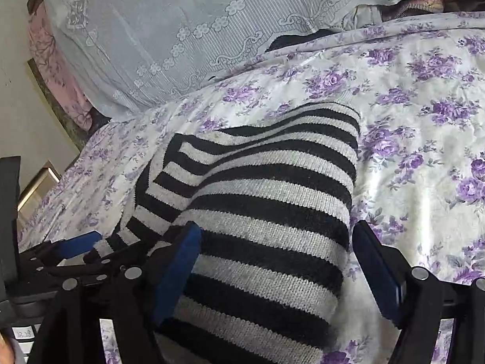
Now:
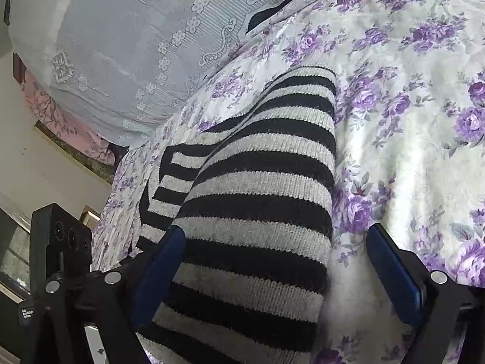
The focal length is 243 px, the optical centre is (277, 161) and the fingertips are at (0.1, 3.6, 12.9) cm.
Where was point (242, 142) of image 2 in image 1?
[279, 154]
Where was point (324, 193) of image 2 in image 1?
[348, 216]
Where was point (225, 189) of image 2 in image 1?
[261, 193]
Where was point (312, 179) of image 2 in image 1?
[342, 202]
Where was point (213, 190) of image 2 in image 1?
[246, 191]
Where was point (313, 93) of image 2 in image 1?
[344, 130]
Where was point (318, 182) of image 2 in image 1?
[345, 205]
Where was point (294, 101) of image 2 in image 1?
[329, 132]
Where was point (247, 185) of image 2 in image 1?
[285, 195]
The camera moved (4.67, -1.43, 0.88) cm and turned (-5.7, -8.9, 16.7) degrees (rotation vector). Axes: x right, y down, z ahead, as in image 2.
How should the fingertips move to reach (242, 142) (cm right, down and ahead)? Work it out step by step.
In image 1: (279, 154)
Lens distortion: small
Without the rotation = (279, 154) rotated by (5.7, 8.9, -16.7) degrees = (311, 124)
Parallax in x = 311 - 242 = 69 px
Pixels from centre = 311 - 277 = 34 px
Depth = (focal length * move right - pixels from centre * move ahead) / parallax = (243 * 4.67 - 34 * 0.88) / 69 = (1134.81 - 29.92) / 69 = 1104.89 / 69 = 16.0 cm
Right of the camera = (x - centre x) * depth / focal length = (242 - 277) * 16.0 / 243 = -2.3 cm
Down from the camera = (y - centre y) * depth / focal length = (142 - 161) * 16.0 / 243 = -1.3 cm
Offset = (right, down, depth) - fingertips = (-2.3, -1.3, 16.0) - (0.1, 3.6, 12.9) = (-2.4, -4.9, 3.1) cm
Would closing now pinch that exact spot? no
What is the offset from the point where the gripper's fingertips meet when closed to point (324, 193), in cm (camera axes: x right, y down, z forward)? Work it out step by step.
In image 1: (348, 216)
Lens distortion: small
Without the rotation = (348, 216) rotated by (5.7, 8.9, -16.7) degrees = (400, 165)
Parallax in x = 400 - 324 = 76 px
Pixels from centre = 400 - 277 = 123 px
Depth = (focal length * move right - pixels from centre * move ahead) / parallax = (243 * 4.67 - 123 * 0.88) / 76 = (1134.81 - 108.24) / 76 = 1026.57 / 76 = 13.5 cm
Right of the camera = (x - centre x) * depth / focal length = (324 - 277) * 13.5 / 243 = 2.6 cm
Down from the camera = (y - centre y) * depth / focal length = (193 - 161) * 13.5 / 243 = 1.8 cm
Offset = (right, down, depth) - fingertips = (2.6, 1.8, 13.5) - (0.1, 3.6, 12.9) = (2.5, -1.8, 0.6) cm
Would closing now pinch that exact spot? maybe
